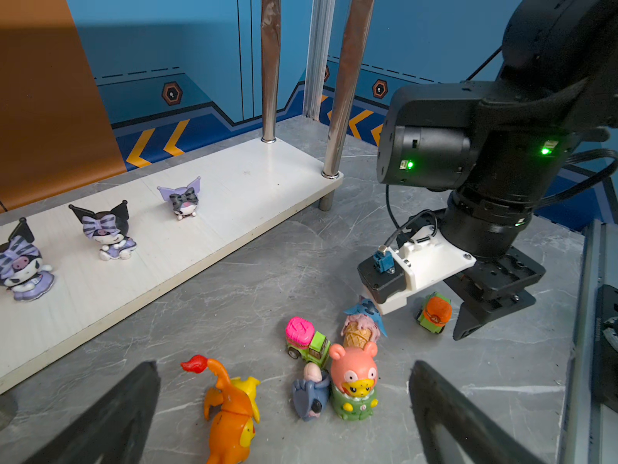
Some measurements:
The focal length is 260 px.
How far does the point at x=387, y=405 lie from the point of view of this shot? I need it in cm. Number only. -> 27.2
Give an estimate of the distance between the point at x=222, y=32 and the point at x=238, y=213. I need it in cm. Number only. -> 45.3
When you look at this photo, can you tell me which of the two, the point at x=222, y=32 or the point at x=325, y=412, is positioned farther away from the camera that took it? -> point at x=222, y=32
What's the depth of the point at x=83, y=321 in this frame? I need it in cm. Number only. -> 21.6
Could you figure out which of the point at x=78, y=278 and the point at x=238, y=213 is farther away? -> point at x=238, y=213
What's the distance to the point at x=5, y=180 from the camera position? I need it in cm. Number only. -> 38.4
